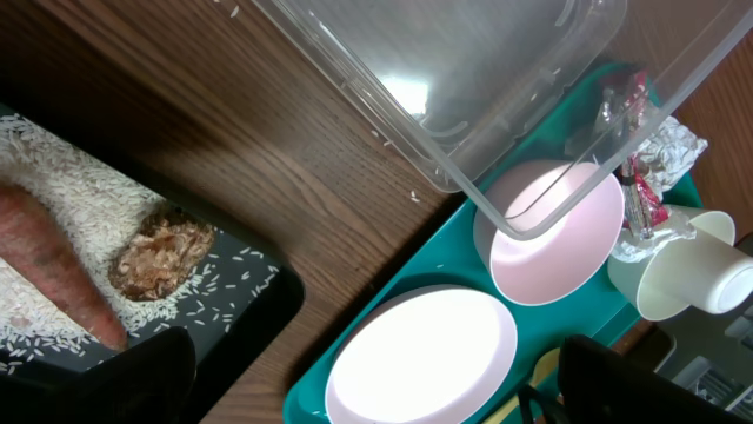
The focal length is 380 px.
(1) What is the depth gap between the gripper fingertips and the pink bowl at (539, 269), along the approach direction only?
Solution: ~8.1 inches
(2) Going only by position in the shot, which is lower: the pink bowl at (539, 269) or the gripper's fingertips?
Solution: The gripper's fingertips
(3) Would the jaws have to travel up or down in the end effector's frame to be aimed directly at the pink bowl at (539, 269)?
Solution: Down
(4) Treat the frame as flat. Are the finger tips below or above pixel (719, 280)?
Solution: Below
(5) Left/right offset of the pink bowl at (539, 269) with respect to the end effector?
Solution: Right: 5.6 inches
